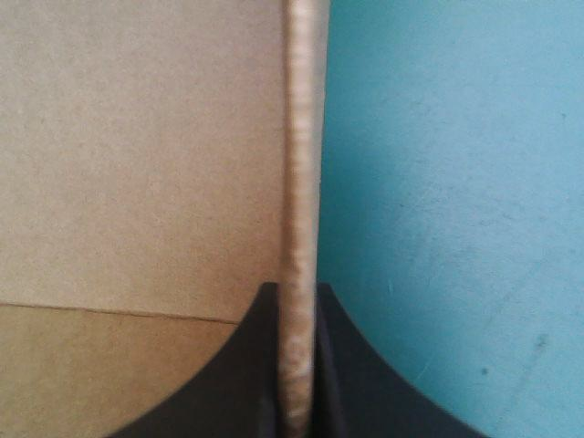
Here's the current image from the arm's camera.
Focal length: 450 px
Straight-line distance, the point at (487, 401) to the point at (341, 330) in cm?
About 23.5cm.
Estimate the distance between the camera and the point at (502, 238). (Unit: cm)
About 29.3cm.
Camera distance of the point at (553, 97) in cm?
About 29.9cm.
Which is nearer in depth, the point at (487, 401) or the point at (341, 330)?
The point at (341, 330).
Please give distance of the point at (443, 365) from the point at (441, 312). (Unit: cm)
About 3.3cm.
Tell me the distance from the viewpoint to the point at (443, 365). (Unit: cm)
About 28.8cm.
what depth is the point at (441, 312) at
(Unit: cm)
About 29.4cm.
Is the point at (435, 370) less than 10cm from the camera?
No.
